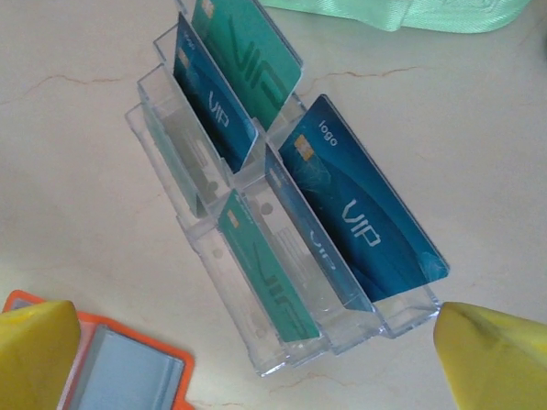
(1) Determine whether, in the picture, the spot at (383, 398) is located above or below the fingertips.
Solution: Below.
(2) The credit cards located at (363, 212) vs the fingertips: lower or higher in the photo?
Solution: Higher.
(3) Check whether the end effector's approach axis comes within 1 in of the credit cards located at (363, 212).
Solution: No.
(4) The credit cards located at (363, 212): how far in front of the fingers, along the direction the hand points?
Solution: 6.1 cm forward.
